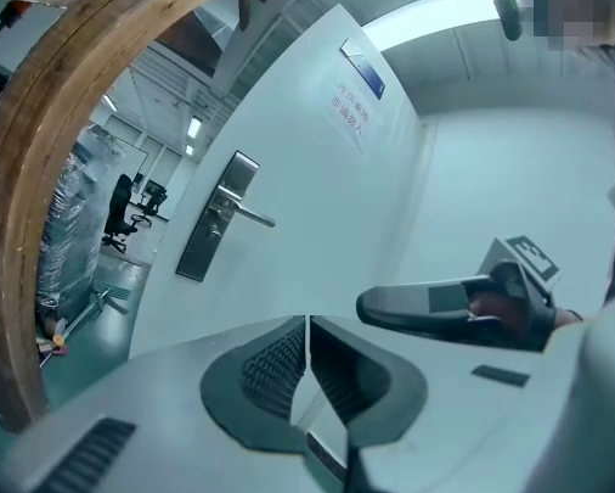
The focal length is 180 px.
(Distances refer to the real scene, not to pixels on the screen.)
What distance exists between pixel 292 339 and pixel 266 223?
0.365m

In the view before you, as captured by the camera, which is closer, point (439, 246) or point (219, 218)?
point (219, 218)

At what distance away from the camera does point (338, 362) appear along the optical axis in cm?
8.3

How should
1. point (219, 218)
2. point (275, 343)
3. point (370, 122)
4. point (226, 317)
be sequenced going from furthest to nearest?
point (370, 122), point (226, 317), point (219, 218), point (275, 343)

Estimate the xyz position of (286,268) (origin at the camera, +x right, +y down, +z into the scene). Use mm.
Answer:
(-66, 69, 570)

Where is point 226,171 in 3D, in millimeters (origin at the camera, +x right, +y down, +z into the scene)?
(-192, -175, 389)

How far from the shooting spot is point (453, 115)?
81.2 centimetres

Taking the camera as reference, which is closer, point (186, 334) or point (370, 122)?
point (186, 334)

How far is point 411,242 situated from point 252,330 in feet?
3.149

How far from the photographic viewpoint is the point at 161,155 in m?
3.511

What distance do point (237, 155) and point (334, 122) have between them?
36.0cm

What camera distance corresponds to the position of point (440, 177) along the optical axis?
2.715 feet

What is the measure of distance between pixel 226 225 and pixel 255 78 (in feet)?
7.699

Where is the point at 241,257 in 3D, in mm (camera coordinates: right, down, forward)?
(-176, 31, 475)

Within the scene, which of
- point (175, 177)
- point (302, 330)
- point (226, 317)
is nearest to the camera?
point (302, 330)

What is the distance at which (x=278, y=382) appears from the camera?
3.28 inches

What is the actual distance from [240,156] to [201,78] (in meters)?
2.542

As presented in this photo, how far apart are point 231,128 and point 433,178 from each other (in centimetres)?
101.0

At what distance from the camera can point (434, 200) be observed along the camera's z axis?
830 millimetres

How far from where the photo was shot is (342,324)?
9.4cm

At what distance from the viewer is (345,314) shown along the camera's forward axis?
0.833 m

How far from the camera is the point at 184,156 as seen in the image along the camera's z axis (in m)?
3.889

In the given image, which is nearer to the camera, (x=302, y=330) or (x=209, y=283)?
(x=302, y=330)
